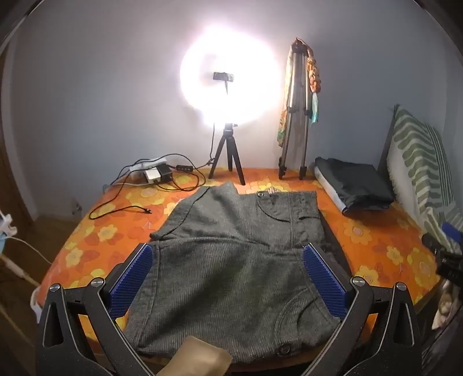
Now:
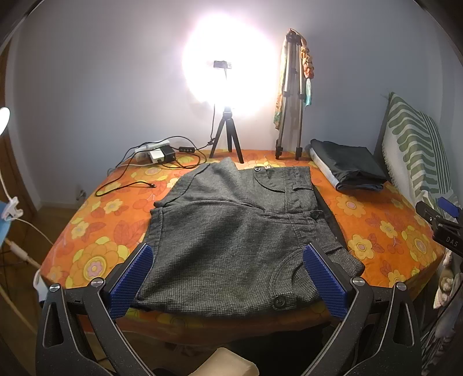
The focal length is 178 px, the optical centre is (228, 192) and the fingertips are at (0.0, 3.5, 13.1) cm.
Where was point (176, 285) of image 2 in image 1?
[178, 332]
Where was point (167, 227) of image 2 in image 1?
[164, 265]
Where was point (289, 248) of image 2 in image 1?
[295, 288]
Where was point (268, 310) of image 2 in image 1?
[273, 357]
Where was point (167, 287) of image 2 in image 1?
[169, 334]
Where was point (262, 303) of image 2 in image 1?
[267, 350]
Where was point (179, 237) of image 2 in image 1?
[179, 279]
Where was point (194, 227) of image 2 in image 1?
[194, 269]
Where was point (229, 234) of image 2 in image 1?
[232, 276]
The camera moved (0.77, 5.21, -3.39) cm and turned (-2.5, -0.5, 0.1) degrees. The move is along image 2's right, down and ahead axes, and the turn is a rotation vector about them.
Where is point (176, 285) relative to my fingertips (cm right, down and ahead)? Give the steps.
In image 1: (178, 332)
Lens distortion: too large to triangulate
Depth by eye ≈ 23.3 cm
Right of the camera ≈ -7.8 cm
Down from the camera ≈ 13.9 cm
From the fingertips = (right, down, depth) - fingertips = (-7.8, 13.9, 23.3) - (0.0, 3.5, 13.1) = (-7.8, 10.4, 10.2) cm
If I closed now, would that point be between the fingertips? no
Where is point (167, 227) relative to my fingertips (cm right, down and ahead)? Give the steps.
In image 1: (164, 265)
Lens distortion: too large to triangulate
Depth by eye ≈ 33.3 cm
Right of the camera ≈ -12.2 cm
Down from the camera ≈ 6.9 cm
From the fingertips = (right, down, depth) - fingertips = (-12.2, 6.9, 33.3) - (0.0, 3.5, 13.1) = (-12.2, 3.4, 20.2) cm
If I closed now, would that point be between the fingertips? no
